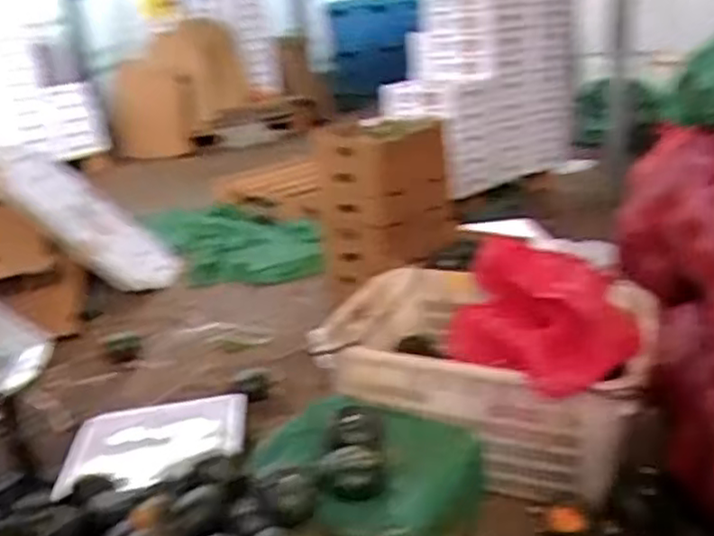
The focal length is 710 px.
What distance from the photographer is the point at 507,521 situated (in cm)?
124.4

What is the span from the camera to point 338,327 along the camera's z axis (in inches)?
60.78

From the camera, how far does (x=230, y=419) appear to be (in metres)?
1.429

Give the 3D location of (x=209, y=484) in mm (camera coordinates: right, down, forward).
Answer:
(-233, 341, 1120)

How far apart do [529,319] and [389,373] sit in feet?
0.858

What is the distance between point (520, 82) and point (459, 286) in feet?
4.285

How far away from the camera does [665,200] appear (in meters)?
1.430

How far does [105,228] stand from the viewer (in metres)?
2.688

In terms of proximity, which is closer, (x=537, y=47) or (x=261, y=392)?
(x=261, y=392)

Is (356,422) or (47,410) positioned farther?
(47,410)

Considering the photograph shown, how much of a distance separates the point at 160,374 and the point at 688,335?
1279 millimetres

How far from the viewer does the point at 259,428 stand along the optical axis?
62.37 inches

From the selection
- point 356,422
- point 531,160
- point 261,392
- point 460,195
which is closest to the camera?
point 356,422

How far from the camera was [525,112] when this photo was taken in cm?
264.0

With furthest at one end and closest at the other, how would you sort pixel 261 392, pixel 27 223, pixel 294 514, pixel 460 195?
pixel 460 195
pixel 27 223
pixel 261 392
pixel 294 514

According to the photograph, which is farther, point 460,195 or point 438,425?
point 460,195

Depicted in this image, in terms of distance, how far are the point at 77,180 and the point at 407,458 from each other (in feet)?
6.270

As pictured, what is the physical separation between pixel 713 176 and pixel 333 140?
0.914 metres

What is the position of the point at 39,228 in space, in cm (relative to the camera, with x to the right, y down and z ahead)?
(-96.7, -11.9, 216.0)

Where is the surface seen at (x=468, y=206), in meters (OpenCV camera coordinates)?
(0.396, -0.220, 2.523)

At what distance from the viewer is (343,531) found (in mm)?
1037

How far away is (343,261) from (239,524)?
3.209 ft

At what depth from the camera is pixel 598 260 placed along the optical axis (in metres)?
2.137
